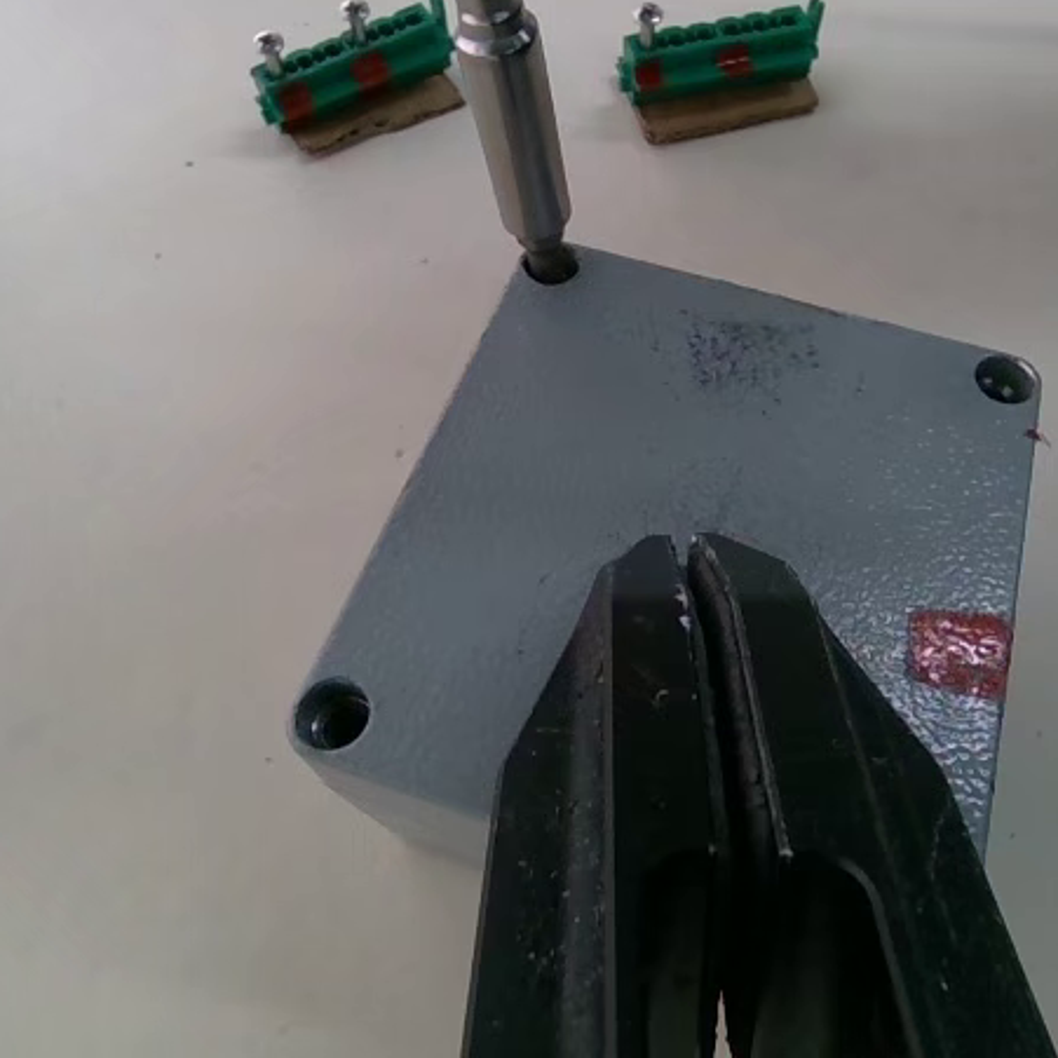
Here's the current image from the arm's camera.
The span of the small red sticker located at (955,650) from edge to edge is 1.1 centimetres.
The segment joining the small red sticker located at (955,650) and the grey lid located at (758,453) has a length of 3.2 centimetres.
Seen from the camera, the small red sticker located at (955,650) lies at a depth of 10.1 centimetres.
